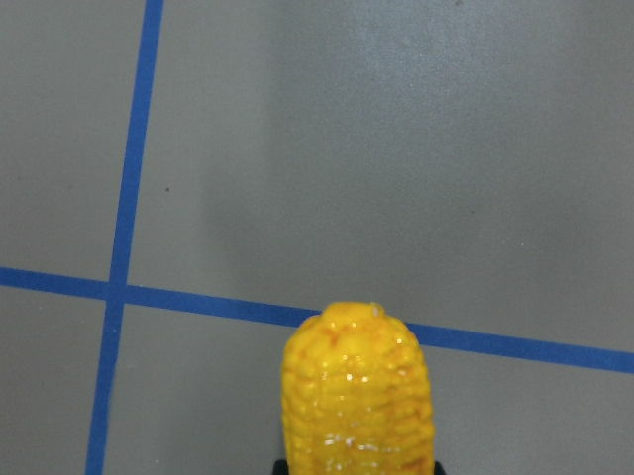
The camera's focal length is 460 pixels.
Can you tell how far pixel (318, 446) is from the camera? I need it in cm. 13.6 centimeters.
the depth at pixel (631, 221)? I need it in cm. 22.0 centimeters.
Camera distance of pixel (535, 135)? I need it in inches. 8.8 inches.
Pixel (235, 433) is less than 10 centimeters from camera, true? No.
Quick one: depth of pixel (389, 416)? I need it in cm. 13.6 centimeters.
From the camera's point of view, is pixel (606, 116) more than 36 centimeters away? No.
